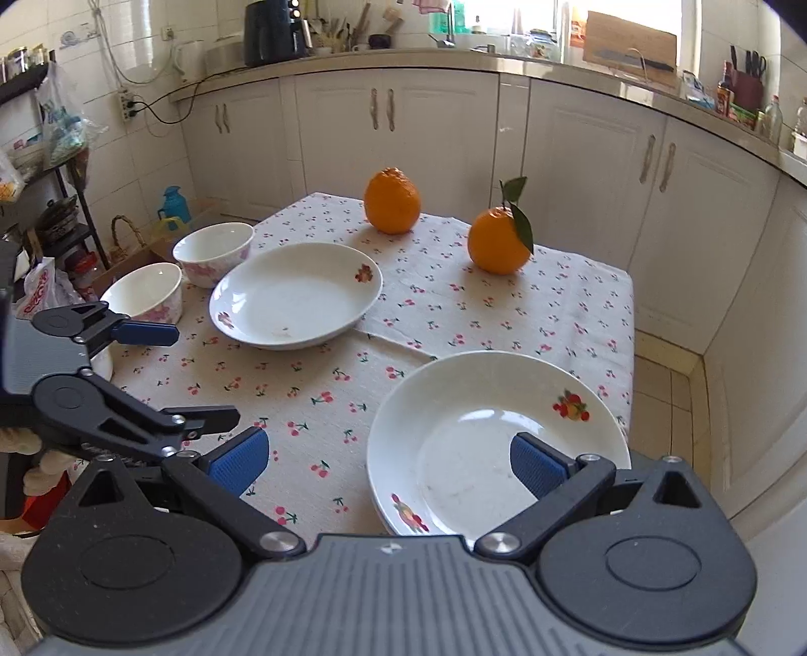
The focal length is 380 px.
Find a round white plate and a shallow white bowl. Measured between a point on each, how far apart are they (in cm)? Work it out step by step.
Round white plate: pixel (295, 294), depth ≈ 42.0 cm
Shallow white bowl: pixel (211, 265), depth ≈ 39.1 cm
Gap across the image ≈ 10.3 cm
Depth gap = 42.0 − 39.1 = 2.9 cm
Distance = √(gap across the image² + depth gap²) = √(10.3² + 2.9²) = 10.7 cm
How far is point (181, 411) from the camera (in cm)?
18.3
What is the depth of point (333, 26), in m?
1.244
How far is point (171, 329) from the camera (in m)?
0.262
